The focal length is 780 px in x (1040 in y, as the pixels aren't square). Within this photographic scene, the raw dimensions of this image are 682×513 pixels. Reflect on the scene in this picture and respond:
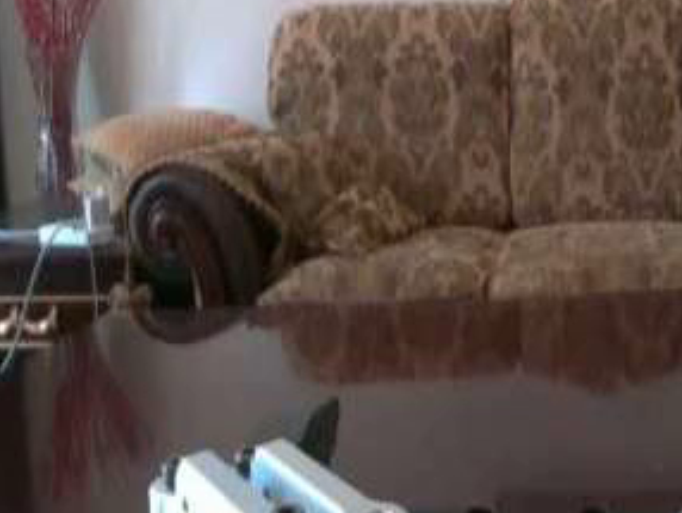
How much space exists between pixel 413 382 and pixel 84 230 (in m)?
1.308

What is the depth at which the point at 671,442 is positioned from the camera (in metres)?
0.778

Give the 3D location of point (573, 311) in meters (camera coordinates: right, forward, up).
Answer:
(0.372, 1.208, -0.066)

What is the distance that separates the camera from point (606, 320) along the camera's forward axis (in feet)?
3.797

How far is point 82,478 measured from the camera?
2.924ft

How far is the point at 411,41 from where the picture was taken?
91.36 inches

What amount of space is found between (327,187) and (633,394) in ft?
4.031

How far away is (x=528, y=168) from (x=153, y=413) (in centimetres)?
145.3

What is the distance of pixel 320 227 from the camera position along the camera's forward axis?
198.7cm

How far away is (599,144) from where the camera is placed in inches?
84.68

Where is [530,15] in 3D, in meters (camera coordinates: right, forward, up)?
(0.571, 2.255, 0.547)

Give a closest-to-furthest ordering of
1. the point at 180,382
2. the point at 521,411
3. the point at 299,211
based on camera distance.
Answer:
the point at 521,411 < the point at 180,382 < the point at 299,211

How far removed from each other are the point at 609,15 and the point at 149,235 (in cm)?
134.0

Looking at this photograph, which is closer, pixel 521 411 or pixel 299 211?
pixel 521 411

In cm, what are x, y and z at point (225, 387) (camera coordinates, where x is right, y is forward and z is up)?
(-14.8, 109.6, -12.8)

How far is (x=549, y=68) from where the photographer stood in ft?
7.256

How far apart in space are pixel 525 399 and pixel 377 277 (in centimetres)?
87.5

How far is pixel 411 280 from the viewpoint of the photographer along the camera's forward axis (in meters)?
1.756

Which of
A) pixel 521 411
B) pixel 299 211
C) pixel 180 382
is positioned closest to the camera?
pixel 521 411

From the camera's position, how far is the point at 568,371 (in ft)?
3.257

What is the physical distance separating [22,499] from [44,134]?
213.2cm
